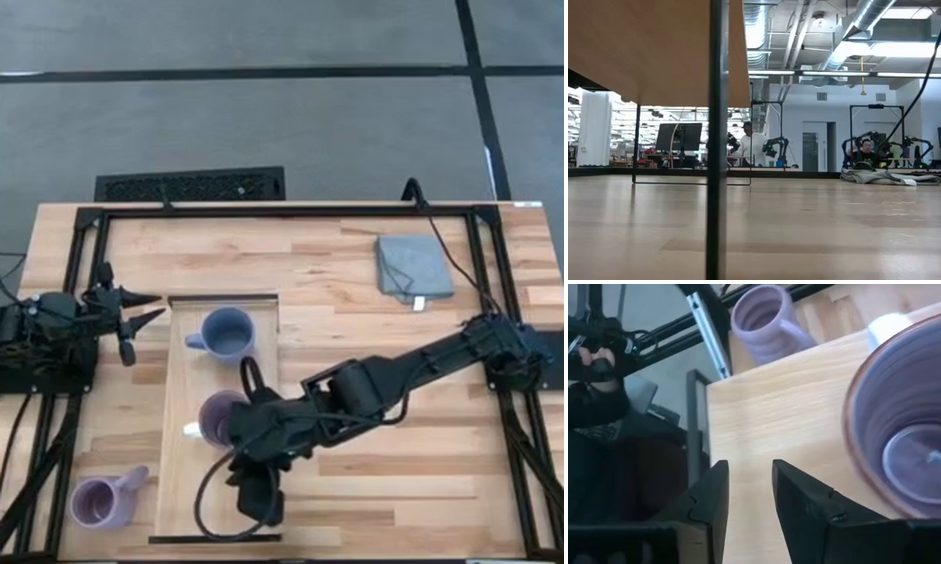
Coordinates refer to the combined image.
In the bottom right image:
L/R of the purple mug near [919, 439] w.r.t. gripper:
right
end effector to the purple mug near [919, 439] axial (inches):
2.2
